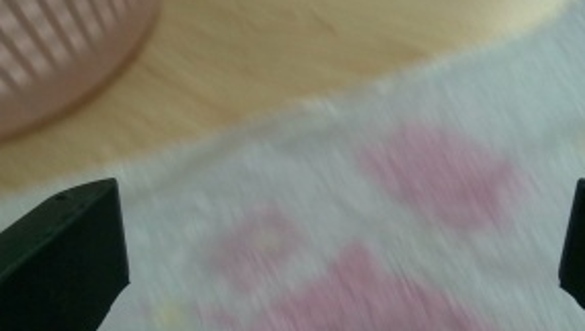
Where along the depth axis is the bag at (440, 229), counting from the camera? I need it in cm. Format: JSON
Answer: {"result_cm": 18.1}
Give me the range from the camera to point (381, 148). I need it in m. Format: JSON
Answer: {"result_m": 0.203}
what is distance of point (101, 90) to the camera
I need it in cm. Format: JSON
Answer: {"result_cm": 23.1}
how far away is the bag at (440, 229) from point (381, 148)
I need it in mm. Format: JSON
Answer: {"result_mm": 45}
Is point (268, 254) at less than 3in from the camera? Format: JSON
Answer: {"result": false}
